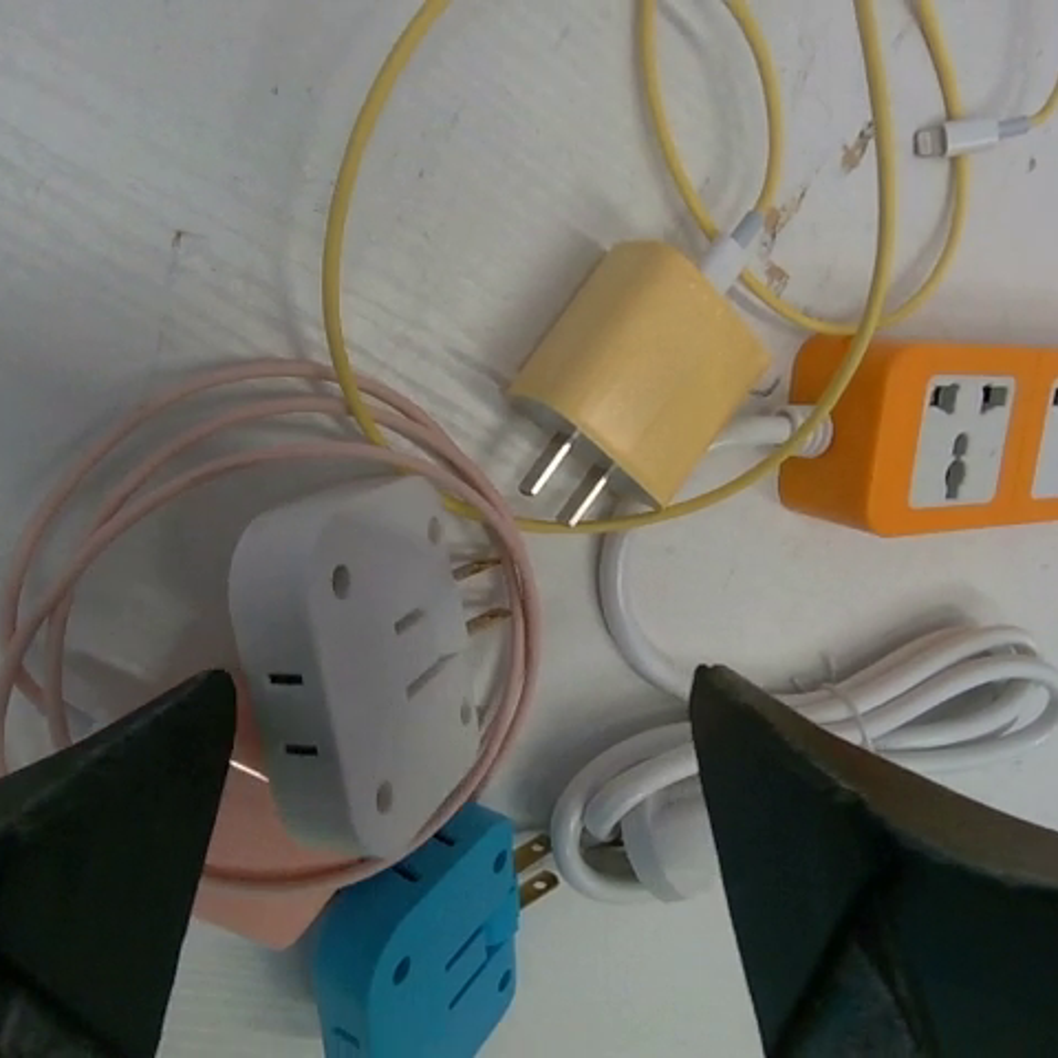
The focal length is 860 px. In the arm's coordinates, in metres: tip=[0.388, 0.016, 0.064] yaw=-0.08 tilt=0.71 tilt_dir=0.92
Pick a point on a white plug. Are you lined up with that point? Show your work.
White plug: pixel (344, 594)
Spot straight below the gripper: (425, 638)
Gap right in the image ~ -0.016 m
Gap up in the image ~ 0.013 m
Image right, in the arm's axes = (cos(yaw), sin(yaw)) = (cos(-0.08), sin(-0.08)) = (0.997, -0.080)
Image up, in the arm's axes = (-sin(yaw), cos(yaw)) = (0.080, 0.997)
Move = gap right * image right + gap up * image up = -0.016 * (0.997, -0.080) + 0.013 * (0.080, 0.997) = (-0.015, 0.014) m
Target = tip + move = (0.388, 0.016) + (-0.015, 0.014) = (0.373, 0.030) m
Distance to move = sqrt((-0.015)**2 + 0.014**2) = 0.021 m
Lined up (within 0.02 m)? 0.021 >= 0.02, so no
